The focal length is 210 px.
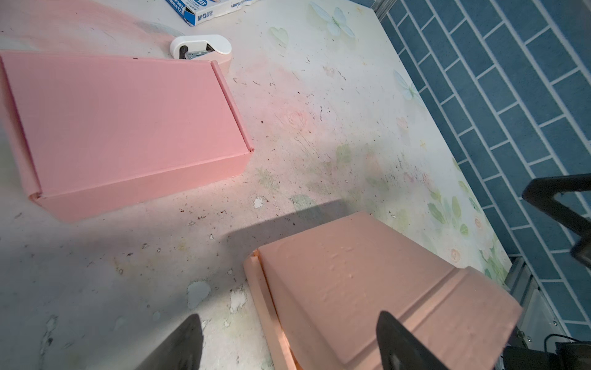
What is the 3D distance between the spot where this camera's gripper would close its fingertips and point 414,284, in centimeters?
11.5

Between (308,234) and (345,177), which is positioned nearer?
(308,234)

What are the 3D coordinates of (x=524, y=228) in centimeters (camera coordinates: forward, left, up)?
(50.1, -57.4, -5.8)

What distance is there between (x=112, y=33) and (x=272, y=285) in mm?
293

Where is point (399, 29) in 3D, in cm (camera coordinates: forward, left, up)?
(61.5, -33.1, 47.8)

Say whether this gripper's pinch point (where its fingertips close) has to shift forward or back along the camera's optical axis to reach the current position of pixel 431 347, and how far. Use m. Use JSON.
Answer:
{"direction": "forward", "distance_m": 0.024}

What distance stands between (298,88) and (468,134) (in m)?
0.506

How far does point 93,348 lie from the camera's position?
144 mm

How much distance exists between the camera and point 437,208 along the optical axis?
410 millimetres

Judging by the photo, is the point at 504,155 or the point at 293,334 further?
the point at 504,155

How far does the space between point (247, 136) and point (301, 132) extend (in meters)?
0.120

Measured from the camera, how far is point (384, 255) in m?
0.181

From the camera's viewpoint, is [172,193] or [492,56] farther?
[492,56]

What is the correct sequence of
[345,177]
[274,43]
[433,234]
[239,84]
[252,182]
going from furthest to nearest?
[433,234], [274,43], [345,177], [239,84], [252,182]

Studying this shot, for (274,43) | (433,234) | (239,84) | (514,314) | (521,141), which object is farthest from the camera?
(521,141)

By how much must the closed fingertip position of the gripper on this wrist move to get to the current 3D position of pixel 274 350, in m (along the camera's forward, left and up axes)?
(0.083, 0.010, -0.068)

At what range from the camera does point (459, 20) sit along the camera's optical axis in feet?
1.667

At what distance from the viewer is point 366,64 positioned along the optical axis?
46.6 cm

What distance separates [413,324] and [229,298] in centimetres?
14.7

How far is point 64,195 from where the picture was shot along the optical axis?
0.425 ft

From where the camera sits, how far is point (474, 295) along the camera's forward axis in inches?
6.08

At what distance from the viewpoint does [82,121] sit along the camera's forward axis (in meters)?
0.146

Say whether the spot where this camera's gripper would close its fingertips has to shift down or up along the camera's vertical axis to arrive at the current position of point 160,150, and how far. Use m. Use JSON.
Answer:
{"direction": "up", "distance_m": 0.089}

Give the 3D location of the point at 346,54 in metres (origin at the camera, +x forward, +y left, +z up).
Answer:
(0.440, -0.126, 0.293)

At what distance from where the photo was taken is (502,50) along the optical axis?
46.4 cm

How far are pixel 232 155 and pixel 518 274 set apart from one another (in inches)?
26.94

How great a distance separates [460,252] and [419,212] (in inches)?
4.74
